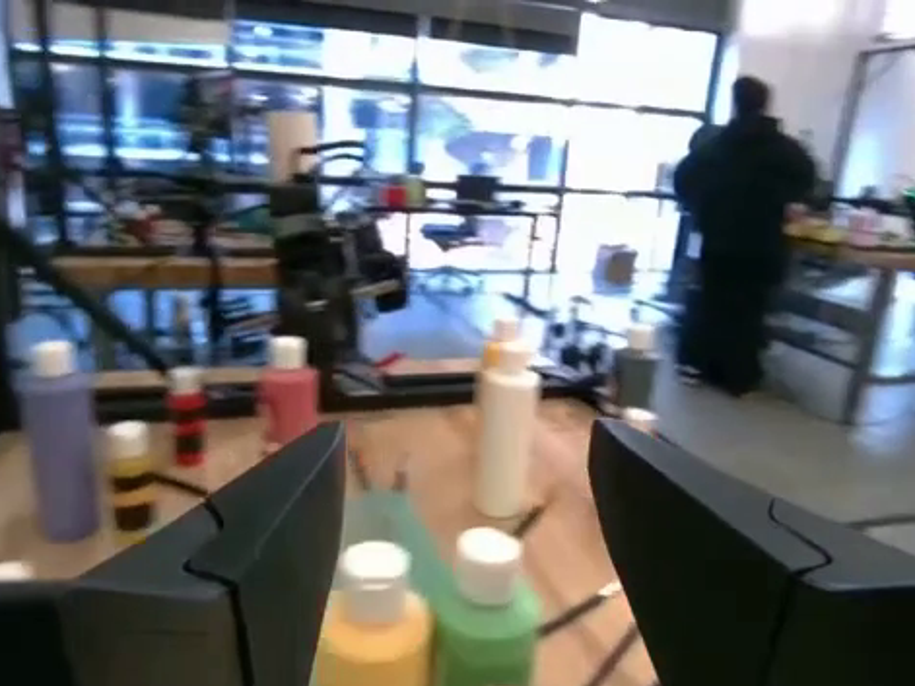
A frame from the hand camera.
Query: What is the forward (approach-axis) distance from the jaw tips to the white cap located at <488, 547>, in cm?
Result: 12.6 centimeters.
Query: Estimate depth: the green bottle located at <488, 615>. Give it in cm.
Result: 26.4 centimeters.
Query: In camera terms, does the TCP go up or down to point at the green bottle located at <488, 615>?
Result: Down.
Query: What move in the plane at right angles to the fingers makes the tool tip face the white cap located at <488, 547> head-on, in cm?
Result: 1.8 centimeters right, then 12.0 centimeters down.
